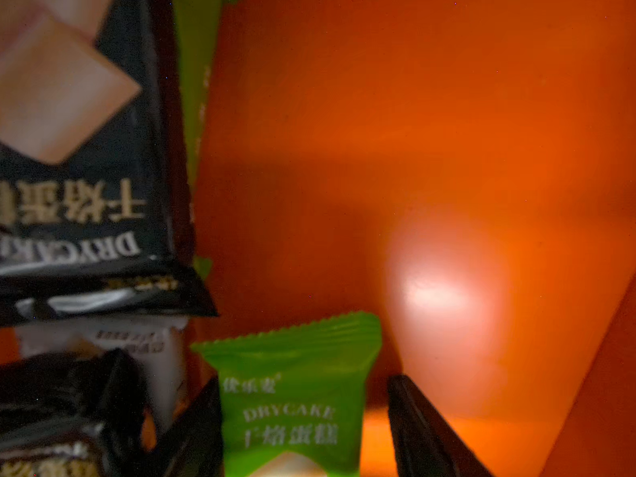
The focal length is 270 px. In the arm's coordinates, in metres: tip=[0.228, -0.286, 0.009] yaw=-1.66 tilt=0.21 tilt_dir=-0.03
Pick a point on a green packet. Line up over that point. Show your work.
Green packet: at (292, 415)
Spot straight below the gripper: (310, 386)
Gap right in the image: about -0.006 m
Gap up in the image: about 0.002 m
Image right, in the arm's axes = (cos(yaw), sin(yaw)) = (cos(-1.66), sin(-1.66)) = (-0.089, -0.996)
Image up, in the arm's axes = (-sin(yaw), cos(yaw)) = (0.996, -0.089)
Move = gap right * image right + gap up * image up = -0.006 * (-0.089, -0.996) + 0.002 * (0.996, -0.089) = (0.003, 0.006) m
Target = tip + move = (0.228, -0.286) + (0.003, 0.006) = (0.231, -0.280) m
Distance to move = sqrt(0.003^2 + 0.006^2) = 0.007 m
Lined up before moving (within 0.02 m)? 0.007 < 0.02, so yes
